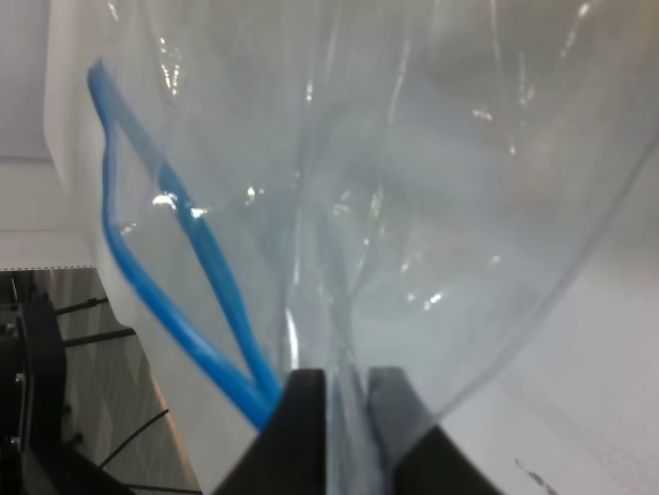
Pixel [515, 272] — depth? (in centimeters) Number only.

18.8

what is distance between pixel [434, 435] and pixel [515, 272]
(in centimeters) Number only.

10.5

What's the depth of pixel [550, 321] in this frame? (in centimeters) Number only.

17.4

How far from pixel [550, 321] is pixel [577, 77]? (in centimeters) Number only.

6.4

